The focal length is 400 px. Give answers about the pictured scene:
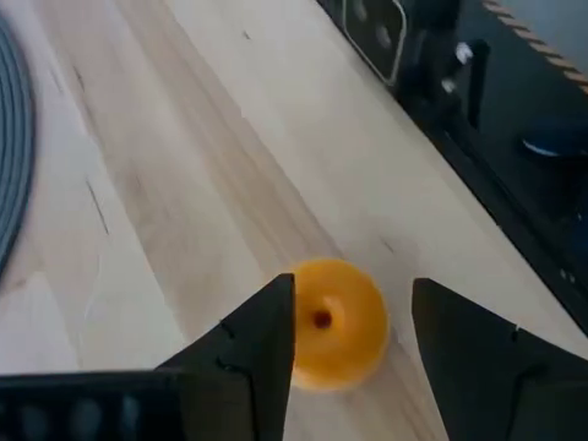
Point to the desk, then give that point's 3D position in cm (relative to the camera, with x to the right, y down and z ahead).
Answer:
[235, 184], at (-3.5, -2.2, 24.4)

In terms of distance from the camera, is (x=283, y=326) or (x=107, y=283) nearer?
(x=283, y=326)

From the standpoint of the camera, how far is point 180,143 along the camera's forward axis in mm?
260

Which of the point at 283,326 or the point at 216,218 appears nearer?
the point at 283,326

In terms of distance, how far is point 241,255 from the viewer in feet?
0.75

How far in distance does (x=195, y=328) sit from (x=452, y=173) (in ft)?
0.56

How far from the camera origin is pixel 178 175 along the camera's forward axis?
0.25m

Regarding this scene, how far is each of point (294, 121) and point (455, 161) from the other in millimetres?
101

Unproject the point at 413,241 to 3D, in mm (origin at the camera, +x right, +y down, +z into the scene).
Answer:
(66, 12, 216)

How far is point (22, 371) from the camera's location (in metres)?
0.23

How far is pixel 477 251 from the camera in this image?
20.7 centimetres

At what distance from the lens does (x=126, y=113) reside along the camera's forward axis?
10.82 inches

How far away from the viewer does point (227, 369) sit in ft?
0.19

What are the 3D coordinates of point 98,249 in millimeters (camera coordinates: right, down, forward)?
(-116, 17, 244)

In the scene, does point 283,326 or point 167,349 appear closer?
point 283,326

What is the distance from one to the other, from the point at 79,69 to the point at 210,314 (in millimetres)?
206

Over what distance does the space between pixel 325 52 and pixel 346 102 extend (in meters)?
0.04

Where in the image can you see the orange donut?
[332, 321]

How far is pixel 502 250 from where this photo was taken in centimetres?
20.4
